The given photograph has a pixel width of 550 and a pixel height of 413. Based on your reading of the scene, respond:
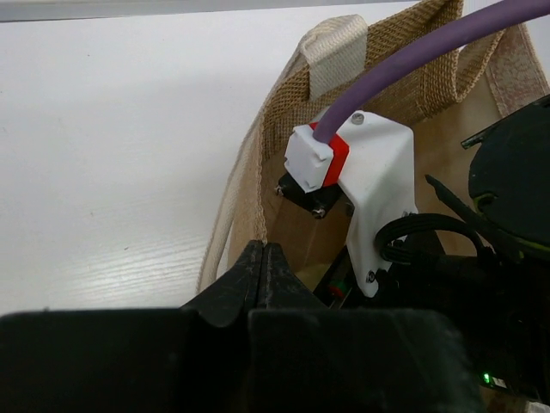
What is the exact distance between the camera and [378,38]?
16.1 cm

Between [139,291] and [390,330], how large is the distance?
0.369 meters

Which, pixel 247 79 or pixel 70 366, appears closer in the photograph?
pixel 70 366

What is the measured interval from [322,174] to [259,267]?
0.044m

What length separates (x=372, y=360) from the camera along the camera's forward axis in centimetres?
3.1

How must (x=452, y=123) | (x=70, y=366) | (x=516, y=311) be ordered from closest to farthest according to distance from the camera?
(x=70, y=366) < (x=516, y=311) < (x=452, y=123)

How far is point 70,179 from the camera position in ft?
1.199

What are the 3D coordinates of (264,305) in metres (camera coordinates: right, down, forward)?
(-0.003, 0.022, 0.080)

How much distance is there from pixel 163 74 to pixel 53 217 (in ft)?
0.675

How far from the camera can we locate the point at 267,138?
0.556 ft

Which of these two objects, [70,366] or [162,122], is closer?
[70,366]

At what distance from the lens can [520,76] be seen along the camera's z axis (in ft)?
0.641

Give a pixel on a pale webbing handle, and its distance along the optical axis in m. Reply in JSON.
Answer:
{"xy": [331, 56], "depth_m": 0.153}

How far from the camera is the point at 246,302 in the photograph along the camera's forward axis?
8.3 centimetres

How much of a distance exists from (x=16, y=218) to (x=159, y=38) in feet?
0.863

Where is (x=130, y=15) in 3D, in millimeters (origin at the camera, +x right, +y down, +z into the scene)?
(-183, -243, 413)

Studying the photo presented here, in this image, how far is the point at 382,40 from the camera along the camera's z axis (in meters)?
0.163

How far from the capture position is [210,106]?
1.340 feet
